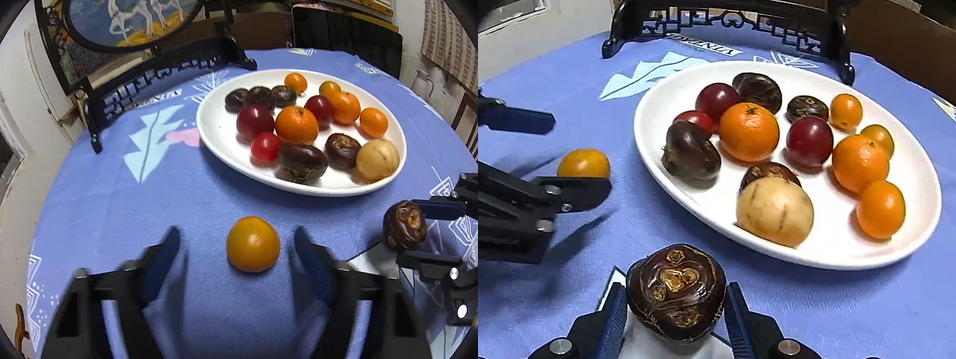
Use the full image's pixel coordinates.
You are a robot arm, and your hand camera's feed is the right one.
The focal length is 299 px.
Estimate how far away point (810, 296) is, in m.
0.154
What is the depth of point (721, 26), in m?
0.415
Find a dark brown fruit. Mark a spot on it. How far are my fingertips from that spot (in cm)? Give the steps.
Where the fingertips would meet: at (679, 297), depth ≈ 12.9 cm
Dark brown fruit: at (676, 297), depth ≈ 10.9 cm
Forward = object depth - fingertip depth = 10.9 - 12.9 = -2.0 cm
Right of the fingertips ≈ -0.1 cm
Down from the fingertips ≈ -0.6 cm
Distance = sqrt(forward^2 + right^2 + down^2) = sqrt((-2.0)^2 + (-0.1)^2 + (-0.6)^2) = 2.1 cm
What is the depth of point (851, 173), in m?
0.181
